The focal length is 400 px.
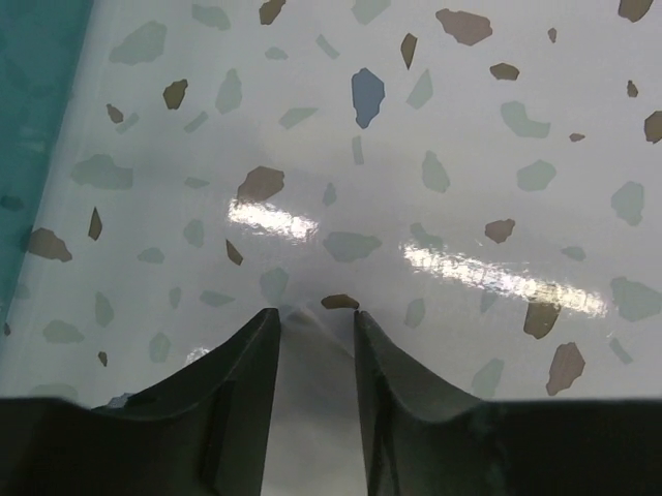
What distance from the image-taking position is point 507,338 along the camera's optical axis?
149 mm

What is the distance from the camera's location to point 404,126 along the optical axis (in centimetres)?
14.9

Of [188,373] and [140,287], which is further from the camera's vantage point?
[140,287]

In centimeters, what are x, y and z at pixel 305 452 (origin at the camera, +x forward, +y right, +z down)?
(15.6, -1.2, 7.8)

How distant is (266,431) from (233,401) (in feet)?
0.149

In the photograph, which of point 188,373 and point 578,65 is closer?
point 188,373

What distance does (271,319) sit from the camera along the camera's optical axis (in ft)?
0.425

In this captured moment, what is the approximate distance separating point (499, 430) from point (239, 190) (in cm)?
13.7

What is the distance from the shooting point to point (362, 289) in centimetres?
15.2

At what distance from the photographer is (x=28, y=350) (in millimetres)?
163

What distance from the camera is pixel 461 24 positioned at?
146 millimetres

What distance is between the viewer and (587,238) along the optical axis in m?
0.146

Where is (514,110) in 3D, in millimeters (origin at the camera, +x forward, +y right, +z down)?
(146, 65, -52)

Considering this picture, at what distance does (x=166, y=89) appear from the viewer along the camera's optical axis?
155 mm

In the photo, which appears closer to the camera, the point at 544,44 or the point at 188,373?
the point at 188,373

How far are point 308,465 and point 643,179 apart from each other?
16.4 centimetres

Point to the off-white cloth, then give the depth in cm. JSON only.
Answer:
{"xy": [310, 393], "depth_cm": 15.5}

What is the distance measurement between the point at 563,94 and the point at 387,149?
0.066 metres
